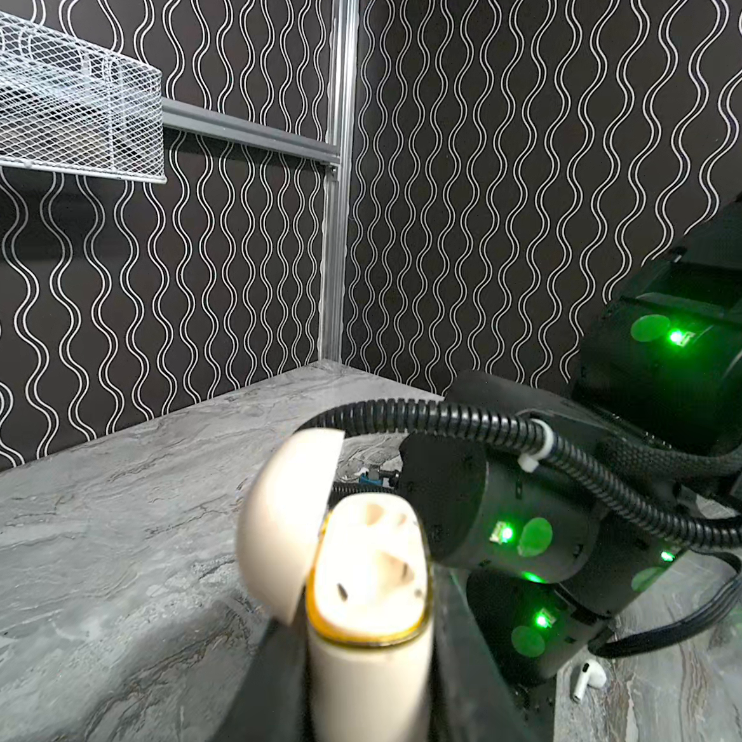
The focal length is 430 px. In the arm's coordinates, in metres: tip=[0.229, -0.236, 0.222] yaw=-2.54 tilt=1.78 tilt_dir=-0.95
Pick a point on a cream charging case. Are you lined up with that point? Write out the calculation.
Cream charging case: pixel (369, 629)
Spot straight below the gripper: (373, 598)
Gap right in the image ≈ -0.001 m
Gap up in the image ≈ -0.025 m
Image right, in the arm's axes = (cos(yaw), sin(yaw)) = (cos(-2.54), sin(-2.54)) = (-0.824, -0.566)
Image up, in the arm's axes = (-sin(yaw), cos(yaw)) = (0.566, -0.824)
Move = gap right × image right + gap up × image up = -0.001 × (-0.824, -0.566) + (-0.025) × (0.566, -0.824) = (-0.013, 0.021) m
Goal = tip + move = (0.229, -0.236) + (-0.013, 0.021) = (0.216, -0.215) m
Distance to move = √((-0.013)² + 0.021²) = 0.025 m
Lined up (within 0.02 m)? 0.025 ≥ 0.02, so no
